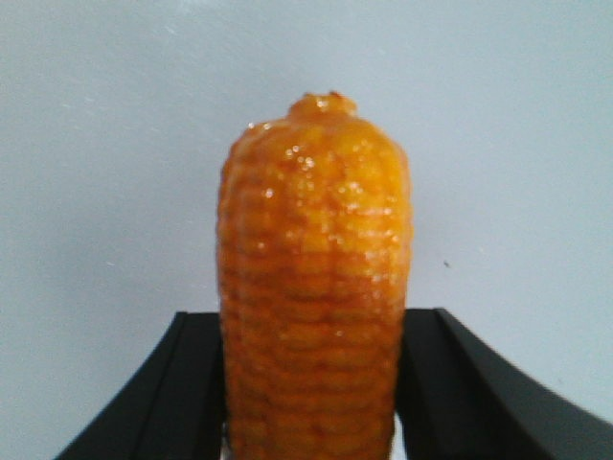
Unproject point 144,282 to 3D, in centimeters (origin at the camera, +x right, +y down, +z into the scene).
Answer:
(-6.2, 2.5, 18.4)

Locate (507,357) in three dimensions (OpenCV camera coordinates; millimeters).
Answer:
(83, 57, 194)

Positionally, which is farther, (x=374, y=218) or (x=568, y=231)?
(x=568, y=231)

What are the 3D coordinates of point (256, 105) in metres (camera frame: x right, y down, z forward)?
(-0.019, -0.046, 0.190)

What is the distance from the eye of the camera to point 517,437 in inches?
2.79

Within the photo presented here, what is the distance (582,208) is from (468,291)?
0.060 metres

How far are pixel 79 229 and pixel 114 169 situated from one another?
0.027 m

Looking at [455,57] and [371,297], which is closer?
[371,297]

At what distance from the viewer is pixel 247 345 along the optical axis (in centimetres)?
9.0

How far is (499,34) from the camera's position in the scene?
7.85 inches

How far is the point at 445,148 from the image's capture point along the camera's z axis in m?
0.196

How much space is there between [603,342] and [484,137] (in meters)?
0.099

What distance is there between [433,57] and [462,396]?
0.151m

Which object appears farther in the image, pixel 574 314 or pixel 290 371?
pixel 574 314

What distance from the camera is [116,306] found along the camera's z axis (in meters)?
0.183

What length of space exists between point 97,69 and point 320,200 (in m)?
0.144

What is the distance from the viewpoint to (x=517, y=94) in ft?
0.654

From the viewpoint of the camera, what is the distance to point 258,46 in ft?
0.627

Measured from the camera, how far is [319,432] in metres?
0.087

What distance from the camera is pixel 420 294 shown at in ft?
0.631

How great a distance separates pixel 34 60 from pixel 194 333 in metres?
0.144
